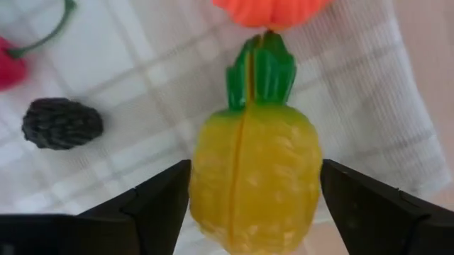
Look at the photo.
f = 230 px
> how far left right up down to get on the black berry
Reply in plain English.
Slide 7.6 centimetres to the left and 2.7 centimetres up.
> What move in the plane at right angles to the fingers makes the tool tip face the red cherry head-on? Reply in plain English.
Just 9.9 centimetres to the left and 5.0 centimetres up.
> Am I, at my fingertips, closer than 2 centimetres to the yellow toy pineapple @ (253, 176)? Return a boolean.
false
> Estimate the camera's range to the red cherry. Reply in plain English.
I'd estimate 9.3 centimetres.
